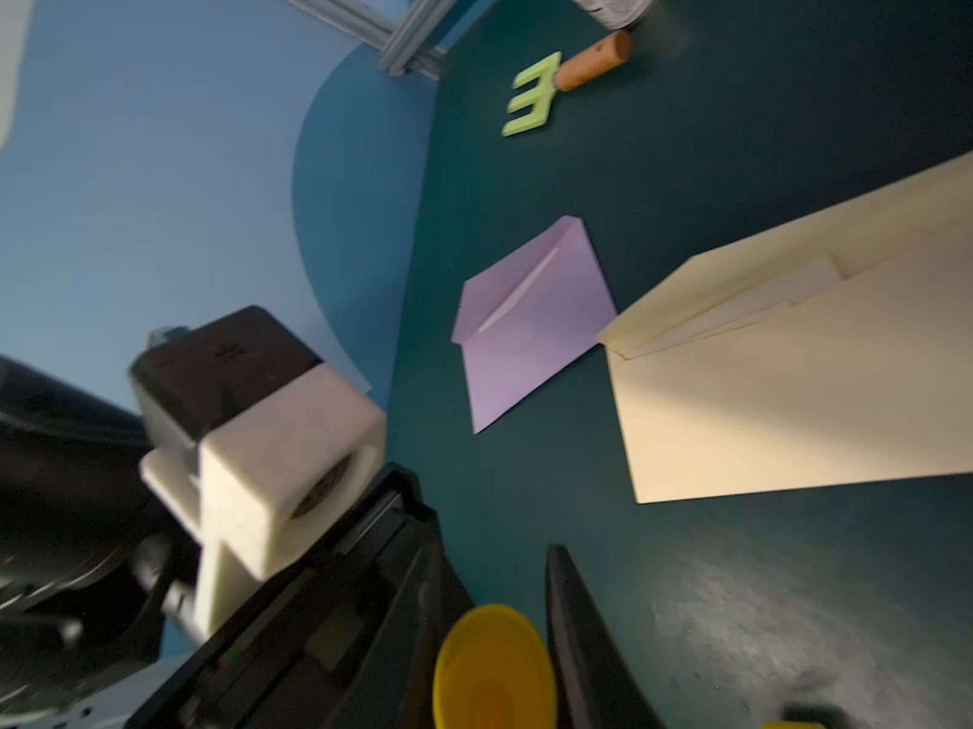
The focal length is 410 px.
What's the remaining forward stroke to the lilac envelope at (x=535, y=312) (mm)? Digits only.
319
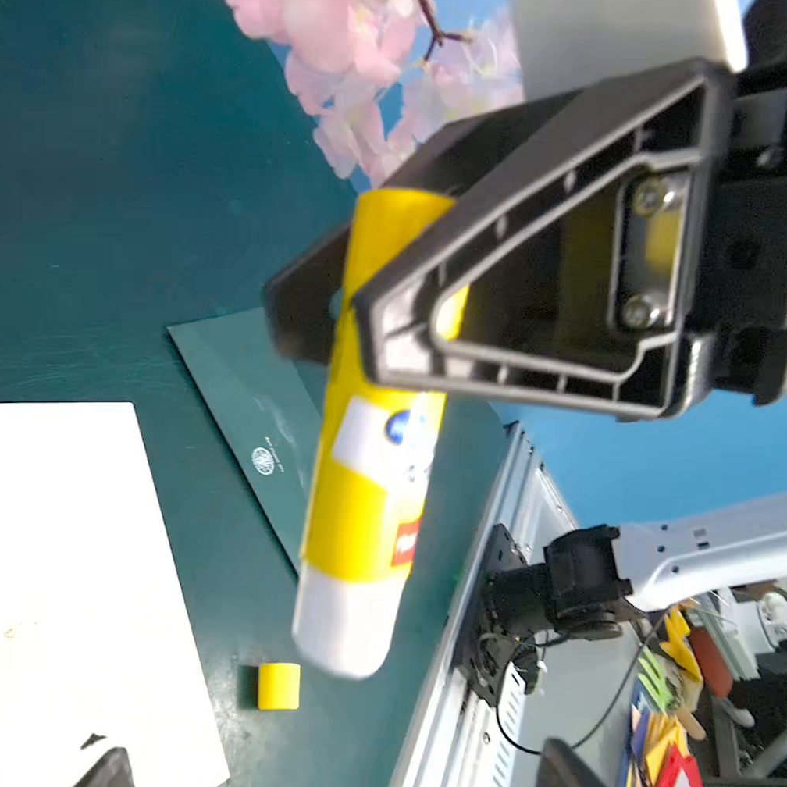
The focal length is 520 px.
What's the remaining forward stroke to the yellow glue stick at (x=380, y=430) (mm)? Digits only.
37
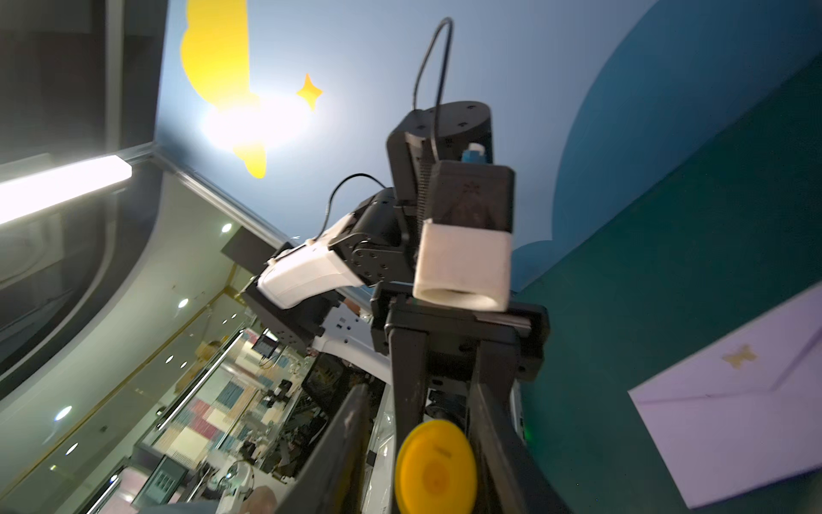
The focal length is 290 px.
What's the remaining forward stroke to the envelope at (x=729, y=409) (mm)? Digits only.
114
